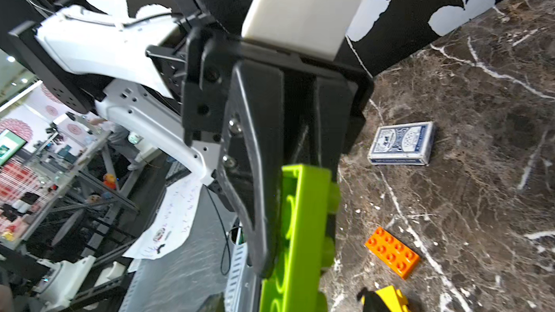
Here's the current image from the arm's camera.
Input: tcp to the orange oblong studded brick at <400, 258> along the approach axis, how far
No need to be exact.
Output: 18 centimeters
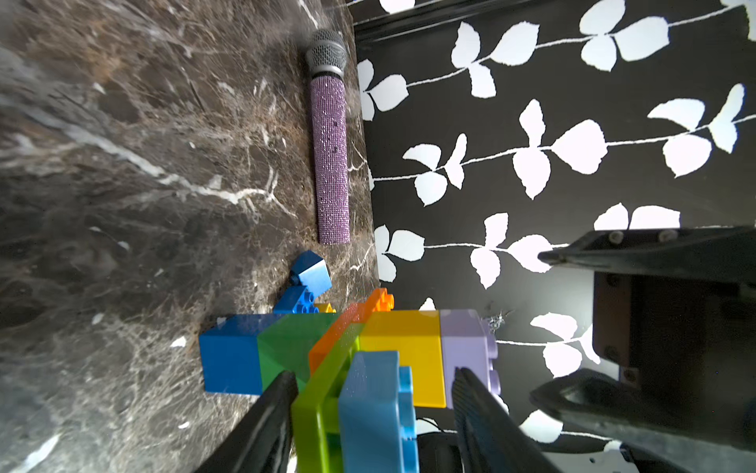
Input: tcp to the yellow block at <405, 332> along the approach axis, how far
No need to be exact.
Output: 3 centimeters
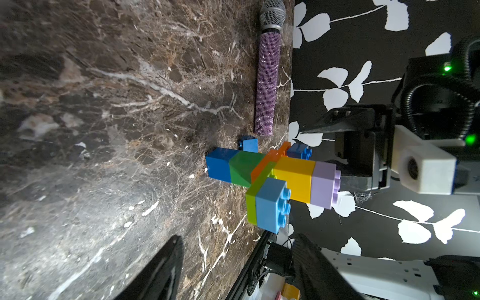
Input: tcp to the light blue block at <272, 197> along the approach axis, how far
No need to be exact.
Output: 5 centimeters
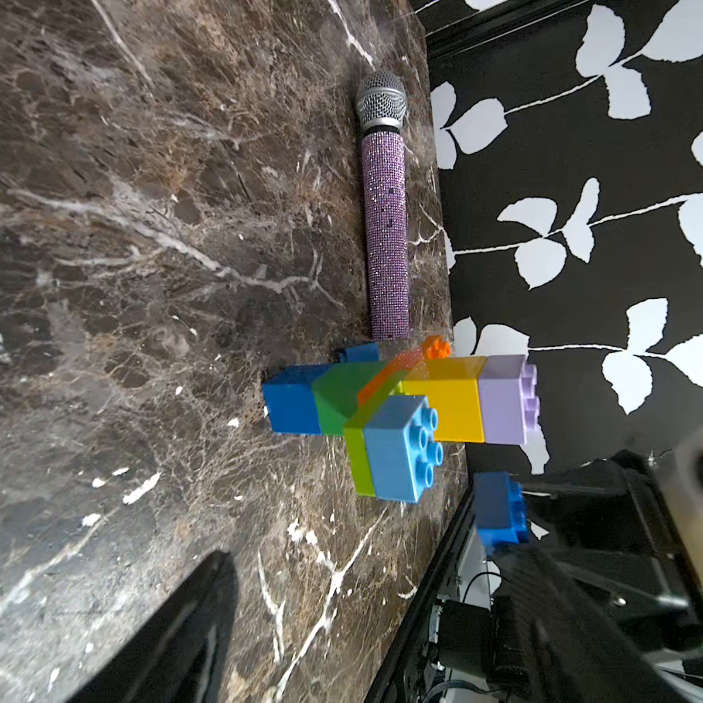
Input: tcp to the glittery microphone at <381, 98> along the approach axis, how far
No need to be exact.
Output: 36 centimeters
